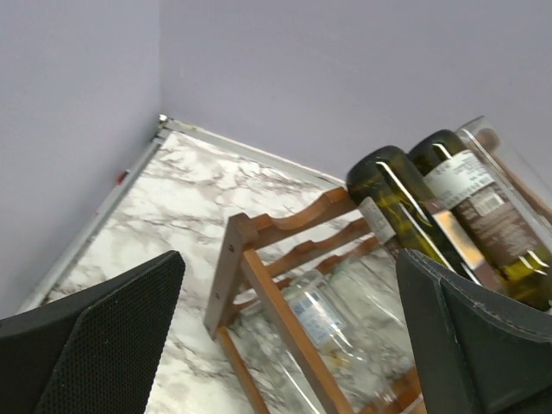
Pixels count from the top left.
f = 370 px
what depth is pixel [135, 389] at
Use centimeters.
11.0 centimeters
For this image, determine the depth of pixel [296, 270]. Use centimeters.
61.3 centimeters
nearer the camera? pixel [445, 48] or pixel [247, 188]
Pixel [445, 48]
